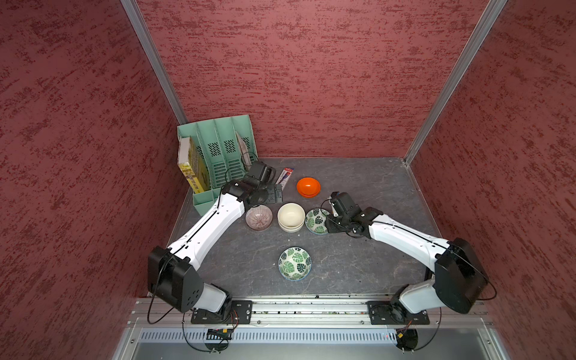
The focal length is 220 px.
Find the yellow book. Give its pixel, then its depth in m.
(193, 164), 0.897 m
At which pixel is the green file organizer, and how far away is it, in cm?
(224, 144), 113.9 cm
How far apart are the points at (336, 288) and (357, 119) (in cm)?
76.4
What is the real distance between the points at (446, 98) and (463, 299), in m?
0.866
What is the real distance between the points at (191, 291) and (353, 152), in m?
1.046
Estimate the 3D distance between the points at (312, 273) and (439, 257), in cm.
49.7
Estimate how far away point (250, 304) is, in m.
0.767
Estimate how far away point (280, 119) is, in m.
1.074
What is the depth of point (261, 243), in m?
0.917
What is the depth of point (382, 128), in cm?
111.4
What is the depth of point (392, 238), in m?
0.544
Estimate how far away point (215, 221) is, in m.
0.490
